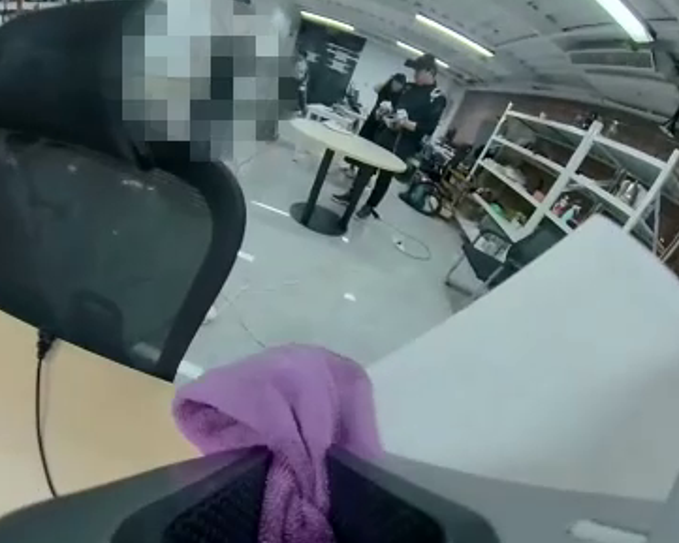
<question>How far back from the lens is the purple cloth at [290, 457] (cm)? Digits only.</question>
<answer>8.9</answer>
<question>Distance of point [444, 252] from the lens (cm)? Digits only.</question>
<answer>334.6</answer>
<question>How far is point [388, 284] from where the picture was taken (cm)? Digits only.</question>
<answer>224.0</answer>
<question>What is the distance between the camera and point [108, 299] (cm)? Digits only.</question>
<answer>28.9</answer>
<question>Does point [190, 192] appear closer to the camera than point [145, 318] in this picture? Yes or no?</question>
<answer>Yes.</answer>
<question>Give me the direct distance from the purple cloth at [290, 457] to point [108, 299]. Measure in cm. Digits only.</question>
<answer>34.4</answer>
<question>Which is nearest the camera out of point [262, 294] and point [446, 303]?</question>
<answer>point [262, 294]</answer>
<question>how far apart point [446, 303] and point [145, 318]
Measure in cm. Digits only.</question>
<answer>241.3</answer>
